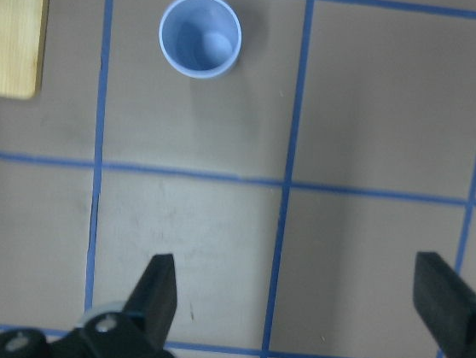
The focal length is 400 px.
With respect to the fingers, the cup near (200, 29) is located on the left.
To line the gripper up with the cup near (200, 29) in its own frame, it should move 0.096 m left and 0.130 m up.
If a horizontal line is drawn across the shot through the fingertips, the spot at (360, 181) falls above it.
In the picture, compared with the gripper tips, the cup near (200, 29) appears higher.
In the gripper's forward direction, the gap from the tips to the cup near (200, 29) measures 0.345 m.
